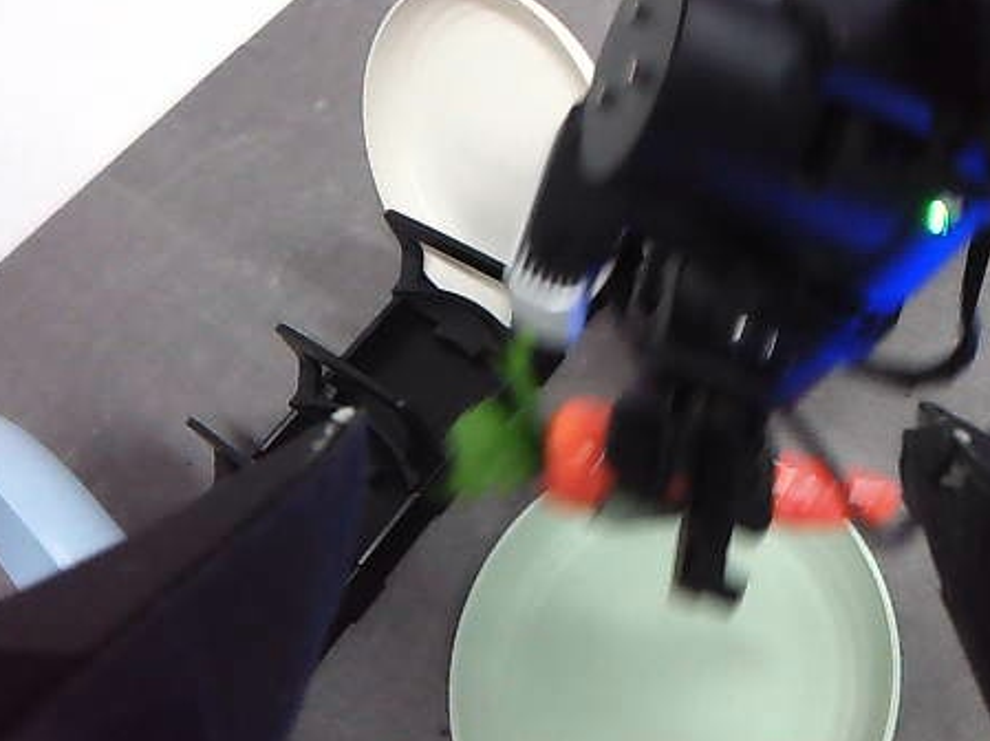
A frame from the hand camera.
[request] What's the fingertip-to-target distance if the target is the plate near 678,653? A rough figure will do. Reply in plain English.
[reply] Around 359 mm, I'd say.
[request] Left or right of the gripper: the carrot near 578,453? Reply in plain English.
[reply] Left.
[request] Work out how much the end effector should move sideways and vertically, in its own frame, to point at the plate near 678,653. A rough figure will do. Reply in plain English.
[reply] The in-plane displacement from the gripper axis to the plate near 678,653 amounts to 18 mm right and 263 mm down.
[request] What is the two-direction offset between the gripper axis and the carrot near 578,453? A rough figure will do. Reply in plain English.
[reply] It's 19 mm left and 106 mm down in the gripper's frame.
